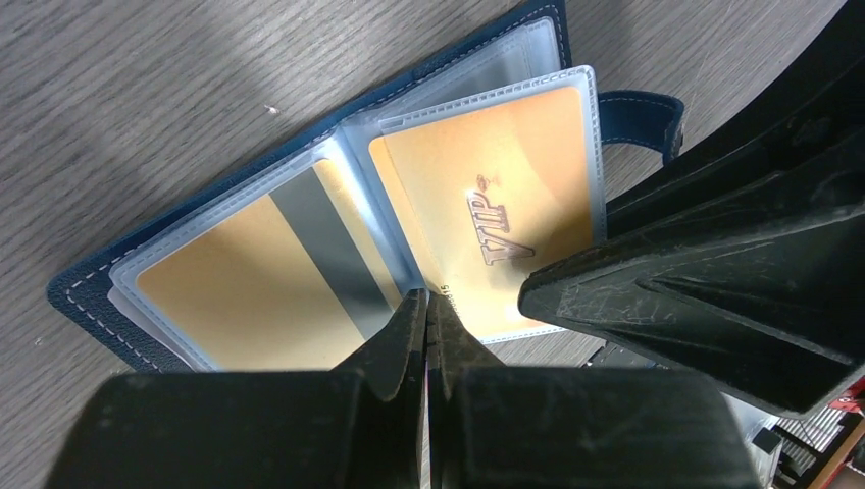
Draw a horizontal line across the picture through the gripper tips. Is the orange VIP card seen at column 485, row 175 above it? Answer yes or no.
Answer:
Yes.
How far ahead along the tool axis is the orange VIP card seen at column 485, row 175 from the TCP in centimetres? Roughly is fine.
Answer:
1 cm.
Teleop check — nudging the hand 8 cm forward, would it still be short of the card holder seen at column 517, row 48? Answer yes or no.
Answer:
No.
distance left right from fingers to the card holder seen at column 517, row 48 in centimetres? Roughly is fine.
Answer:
Right by 3 cm.
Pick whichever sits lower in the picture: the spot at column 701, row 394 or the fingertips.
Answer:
The spot at column 701, row 394.
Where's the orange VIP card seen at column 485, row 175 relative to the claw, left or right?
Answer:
Right.
